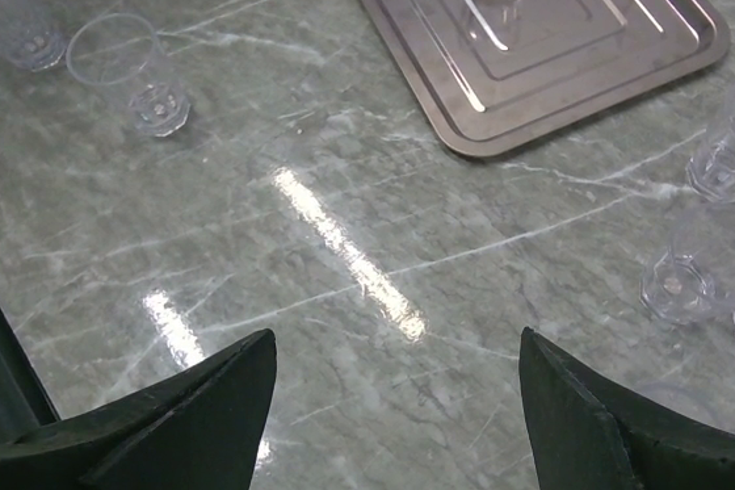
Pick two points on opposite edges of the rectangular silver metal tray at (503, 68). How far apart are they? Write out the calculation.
True size ≈ 25.3 cm
Opposite edges: (397, 61), (713, 61)
Size in pixels = 713 - 397 = 316 px
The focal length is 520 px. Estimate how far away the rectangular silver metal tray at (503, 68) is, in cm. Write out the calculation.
Distance from the camera = focal length * true size / size in pixels = 520 * 25.3 / 316 = 41.6 cm
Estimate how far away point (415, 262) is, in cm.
37.1
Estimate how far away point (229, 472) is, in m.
0.112
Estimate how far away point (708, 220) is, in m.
0.373
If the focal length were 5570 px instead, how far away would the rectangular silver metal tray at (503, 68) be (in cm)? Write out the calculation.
Distance from the camera = focal length * true size / size in pixels = 5570 * 25.3 / 316 = 446.0 cm
